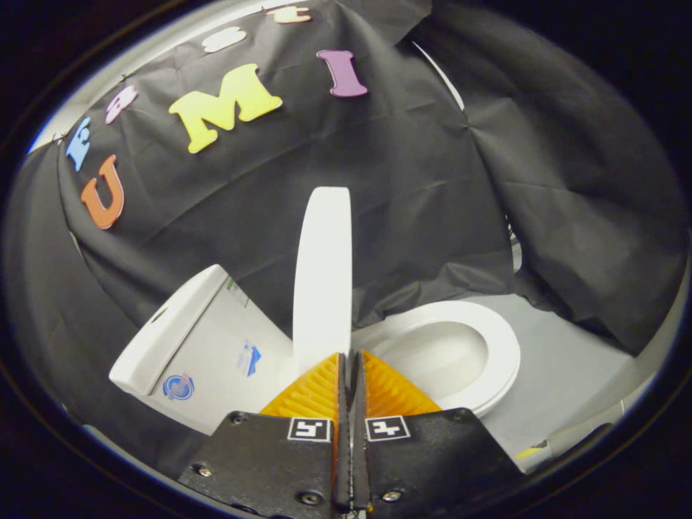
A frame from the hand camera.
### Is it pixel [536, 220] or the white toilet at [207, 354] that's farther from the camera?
Pixel [536, 220]

